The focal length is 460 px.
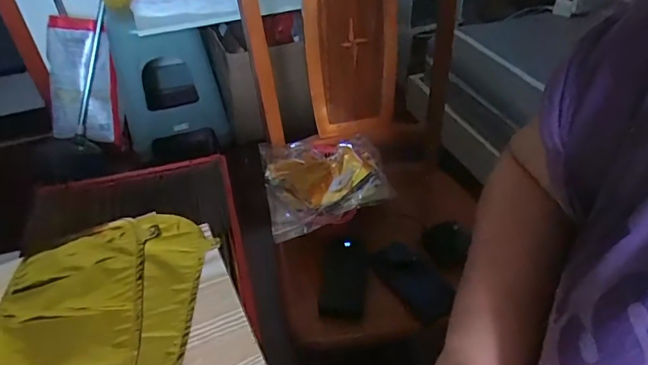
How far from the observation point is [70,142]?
6.118 feet

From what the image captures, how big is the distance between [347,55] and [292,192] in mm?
393

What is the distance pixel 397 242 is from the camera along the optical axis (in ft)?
2.876

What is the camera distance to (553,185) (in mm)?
310

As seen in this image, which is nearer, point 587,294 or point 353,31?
point 587,294

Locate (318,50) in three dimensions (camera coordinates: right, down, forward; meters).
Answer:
(-0.011, -0.289, 1.010)

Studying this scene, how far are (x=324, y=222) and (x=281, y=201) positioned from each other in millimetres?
93

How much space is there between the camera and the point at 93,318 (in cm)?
37.1

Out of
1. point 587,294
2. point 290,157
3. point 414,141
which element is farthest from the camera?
point 414,141

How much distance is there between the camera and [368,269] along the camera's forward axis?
828 mm

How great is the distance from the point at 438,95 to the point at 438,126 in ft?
0.248

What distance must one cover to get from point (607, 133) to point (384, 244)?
0.604 m

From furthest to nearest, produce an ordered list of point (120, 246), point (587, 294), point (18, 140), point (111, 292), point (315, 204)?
1. point (18, 140)
2. point (315, 204)
3. point (120, 246)
4. point (111, 292)
5. point (587, 294)

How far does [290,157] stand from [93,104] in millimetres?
1331

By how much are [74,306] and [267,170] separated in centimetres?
53.4

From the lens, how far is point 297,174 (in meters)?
0.911

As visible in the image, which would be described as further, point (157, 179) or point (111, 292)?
point (157, 179)

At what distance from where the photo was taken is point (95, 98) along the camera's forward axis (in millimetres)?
1943

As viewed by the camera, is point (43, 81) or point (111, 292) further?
point (43, 81)

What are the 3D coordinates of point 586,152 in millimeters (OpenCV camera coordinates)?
(169, -19, 296)

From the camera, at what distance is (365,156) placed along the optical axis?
3.165 ft

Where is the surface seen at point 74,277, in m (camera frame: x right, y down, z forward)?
(-0.219, 0.083, 0.405)

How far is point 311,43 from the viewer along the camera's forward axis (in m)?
0.995
